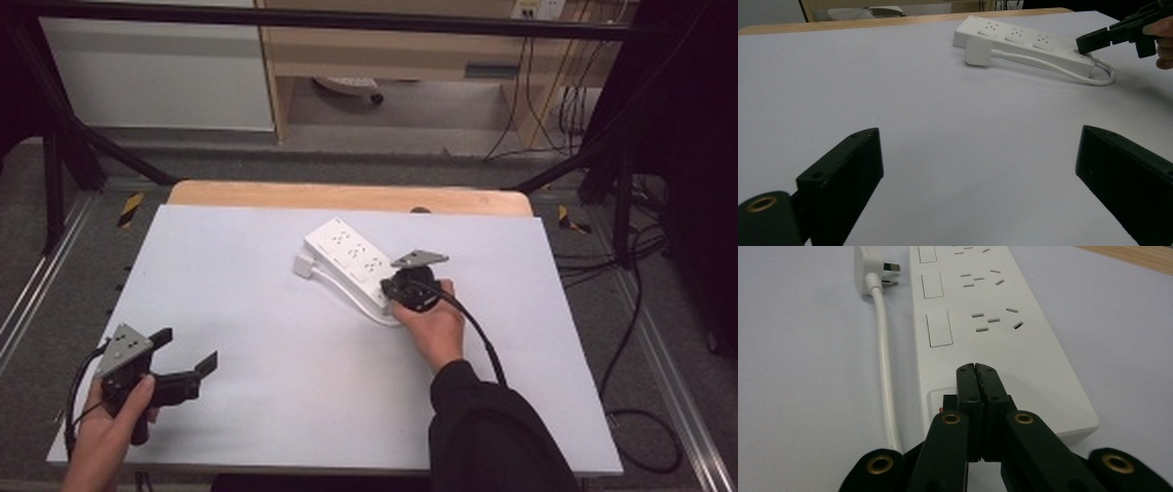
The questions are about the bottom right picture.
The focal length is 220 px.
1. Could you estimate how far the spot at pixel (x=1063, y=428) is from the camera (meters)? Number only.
0.104
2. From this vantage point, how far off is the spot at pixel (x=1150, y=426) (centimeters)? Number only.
12.7
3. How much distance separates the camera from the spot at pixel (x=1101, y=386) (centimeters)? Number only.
14.3
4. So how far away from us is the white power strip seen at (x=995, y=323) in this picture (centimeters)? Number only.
14.2
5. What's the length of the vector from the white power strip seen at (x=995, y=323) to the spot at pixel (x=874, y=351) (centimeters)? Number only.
9.0
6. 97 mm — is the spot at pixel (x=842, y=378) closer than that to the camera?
No
